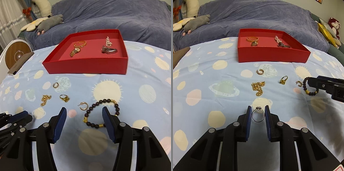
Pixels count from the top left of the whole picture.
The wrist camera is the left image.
The z-distance from the camera to the gold watch at (76, 50) is 12 inches.
The spot at (133, 94) sits 6 inches from the camera.
For the spot at (115, 61) versus the spot at (59, 18), the deeper object is the spot at (59, 18).
